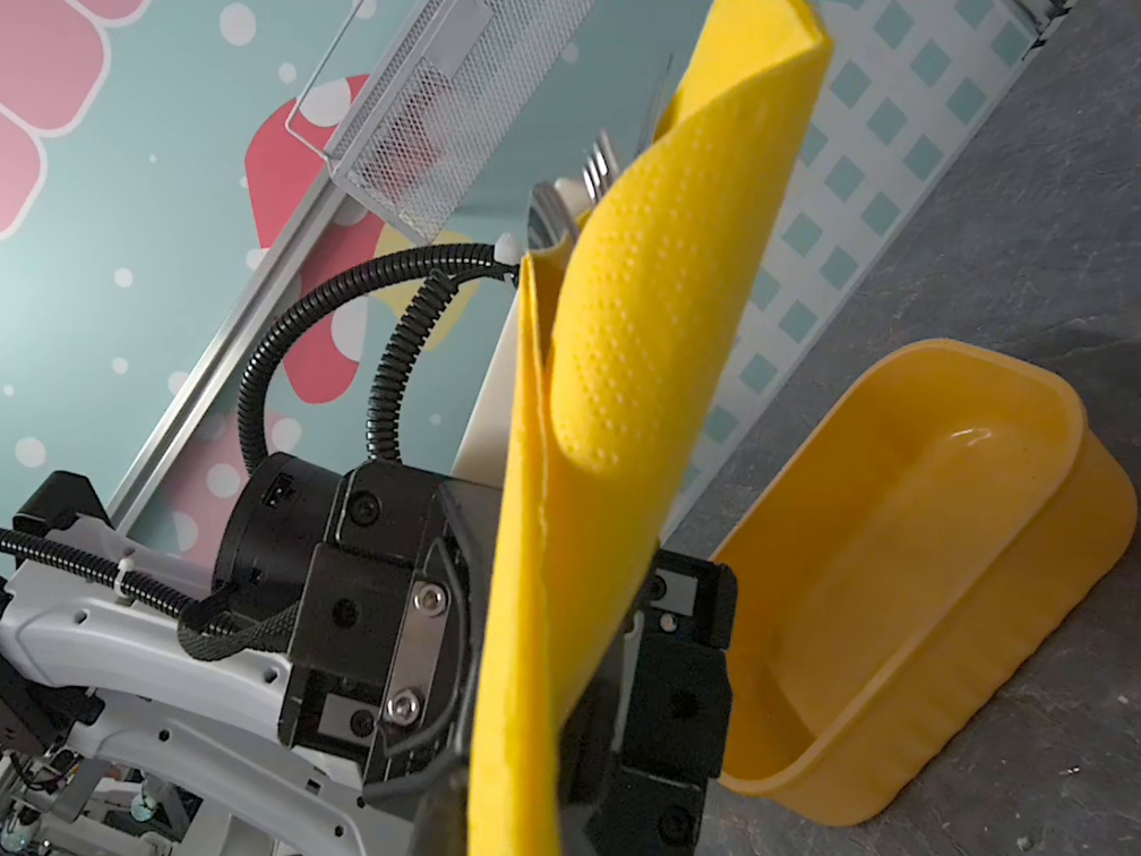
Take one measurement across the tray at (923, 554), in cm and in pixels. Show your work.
Physical size ≈ 15.8 cm
Edge pixels: (778, 476), (1004, 683)
Size in the image = √((1004 - 778)² + (683 - 476)²) = 306 px
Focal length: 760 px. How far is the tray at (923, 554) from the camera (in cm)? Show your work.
Depth = focal length · physical size / size in the image = 760 · 15.8 / 306 = 39.2 cm
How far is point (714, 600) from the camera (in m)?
0.18
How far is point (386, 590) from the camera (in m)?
0.19
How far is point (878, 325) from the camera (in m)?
0.60
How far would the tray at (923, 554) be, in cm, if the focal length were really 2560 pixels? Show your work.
Depth = focal length · physical size / size in the image = 2560 · 15.8 / 306 = 132.2 cm
